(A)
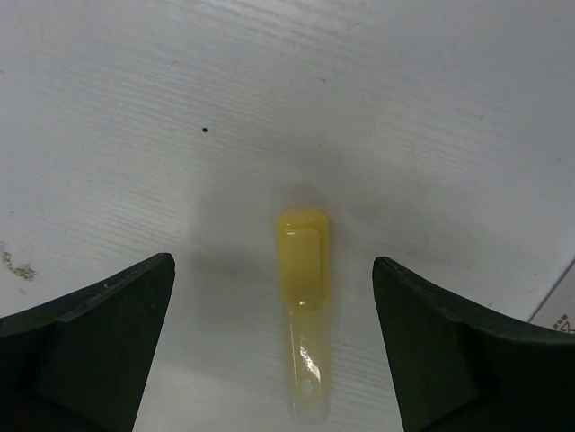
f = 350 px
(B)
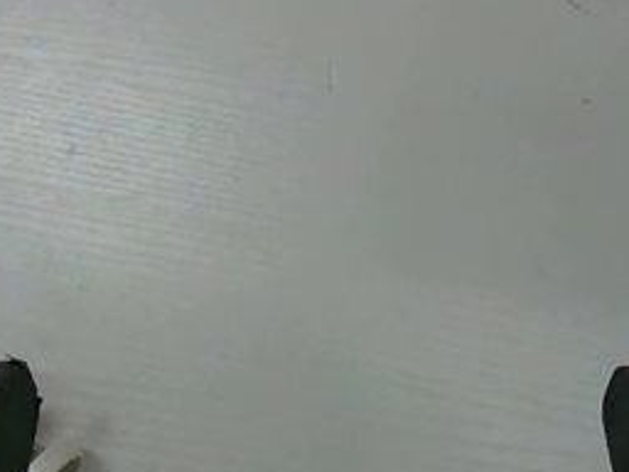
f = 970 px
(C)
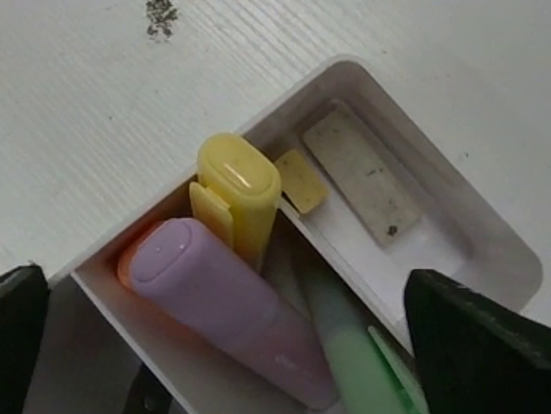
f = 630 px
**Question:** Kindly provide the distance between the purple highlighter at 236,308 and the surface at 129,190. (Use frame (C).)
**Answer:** 4.7 inches

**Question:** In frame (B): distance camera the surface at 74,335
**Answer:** 13.3 inches

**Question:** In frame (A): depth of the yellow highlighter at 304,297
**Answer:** 6.3 inches

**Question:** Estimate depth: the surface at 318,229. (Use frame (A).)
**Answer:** 6.0 inches

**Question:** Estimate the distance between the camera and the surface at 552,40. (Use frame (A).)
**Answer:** 5.4 inches

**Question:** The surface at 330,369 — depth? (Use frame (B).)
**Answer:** 13.1 inches

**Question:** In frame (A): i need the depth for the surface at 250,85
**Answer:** 5.6 inches

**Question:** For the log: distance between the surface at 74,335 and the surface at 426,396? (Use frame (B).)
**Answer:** 4.9 inches

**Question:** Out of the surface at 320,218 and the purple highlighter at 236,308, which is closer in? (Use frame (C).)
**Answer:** the purple highlighter at 236,308

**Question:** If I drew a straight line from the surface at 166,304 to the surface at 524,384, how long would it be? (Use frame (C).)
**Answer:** 3.4 inches

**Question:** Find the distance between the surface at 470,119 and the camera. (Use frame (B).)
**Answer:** 13.6 inches

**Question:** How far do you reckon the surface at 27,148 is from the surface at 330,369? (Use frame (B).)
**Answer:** 5.3 inches

